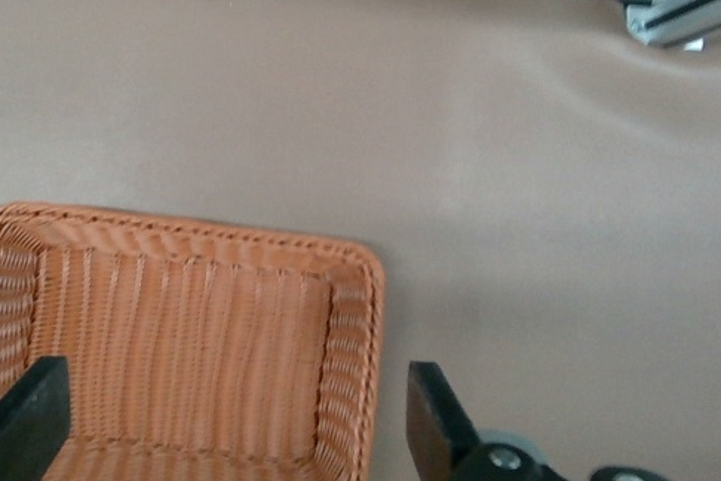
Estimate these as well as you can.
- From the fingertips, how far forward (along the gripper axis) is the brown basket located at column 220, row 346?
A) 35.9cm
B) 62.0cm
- A)
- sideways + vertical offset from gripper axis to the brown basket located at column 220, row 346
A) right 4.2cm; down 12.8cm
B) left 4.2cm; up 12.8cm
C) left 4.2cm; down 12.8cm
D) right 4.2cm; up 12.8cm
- C)
